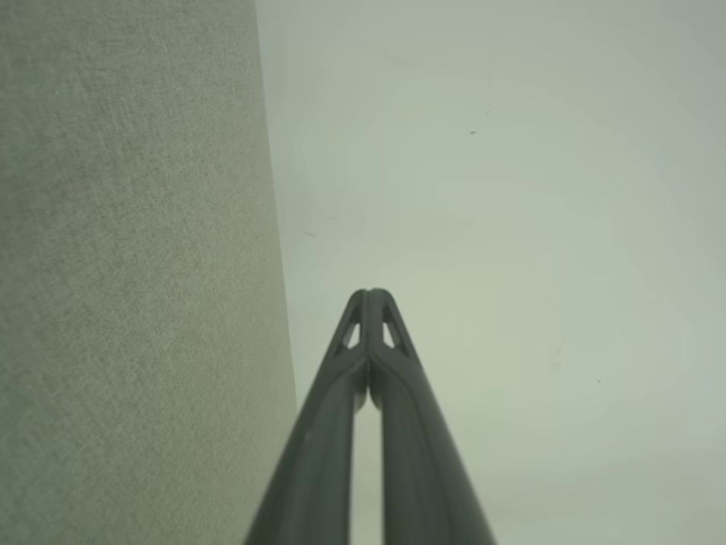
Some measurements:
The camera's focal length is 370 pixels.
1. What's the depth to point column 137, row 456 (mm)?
168mm
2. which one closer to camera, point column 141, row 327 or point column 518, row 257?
point column 141, row 327
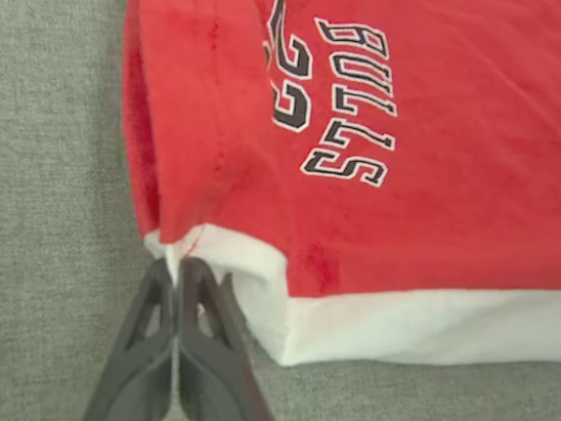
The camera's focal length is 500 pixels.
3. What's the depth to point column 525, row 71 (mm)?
205mm
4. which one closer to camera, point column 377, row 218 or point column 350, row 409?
point column 350, row 409
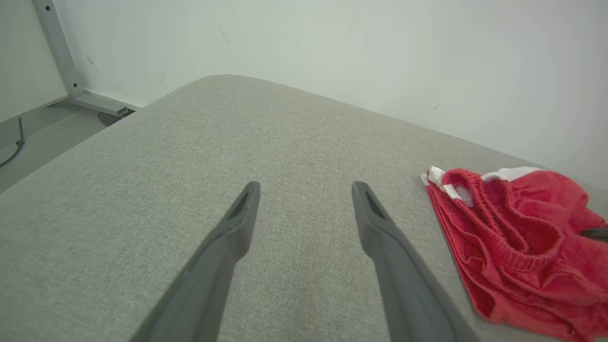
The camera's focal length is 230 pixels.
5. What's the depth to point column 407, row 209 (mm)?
220mm
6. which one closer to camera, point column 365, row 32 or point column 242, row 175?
point column 242, row 175
